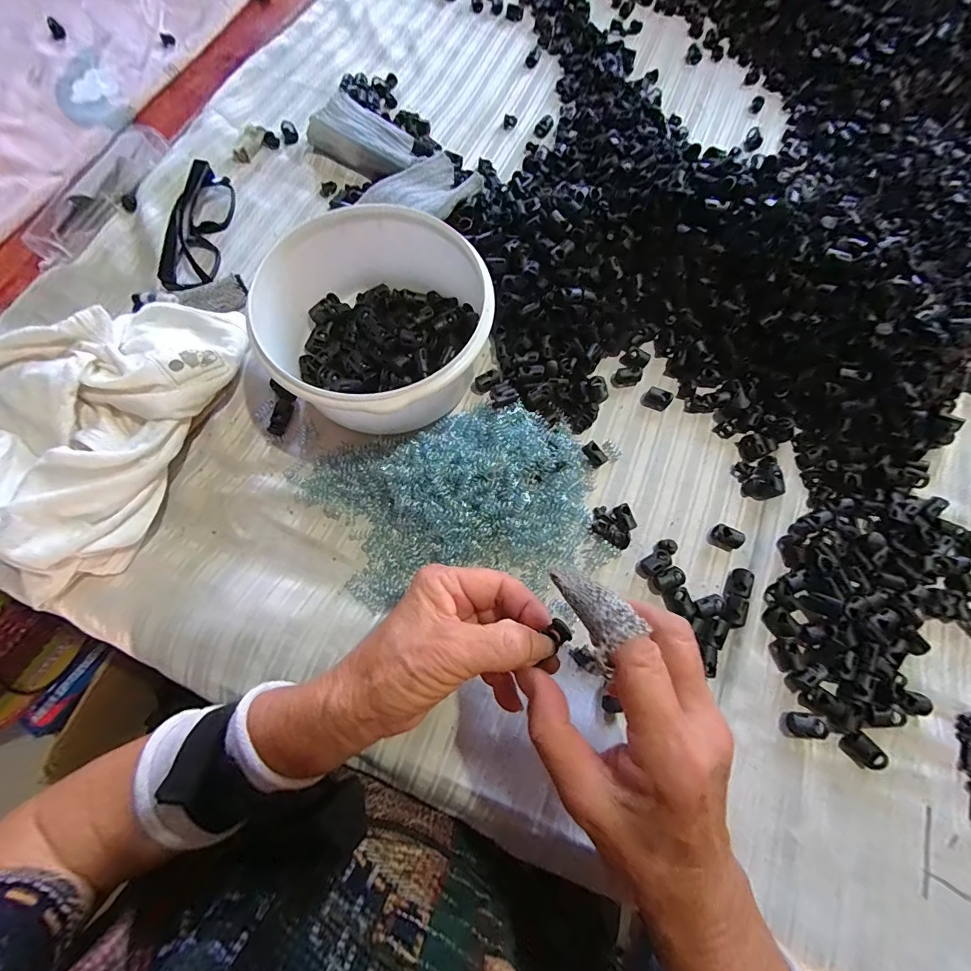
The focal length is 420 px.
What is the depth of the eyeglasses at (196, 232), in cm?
38.1
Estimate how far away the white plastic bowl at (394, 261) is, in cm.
31.8
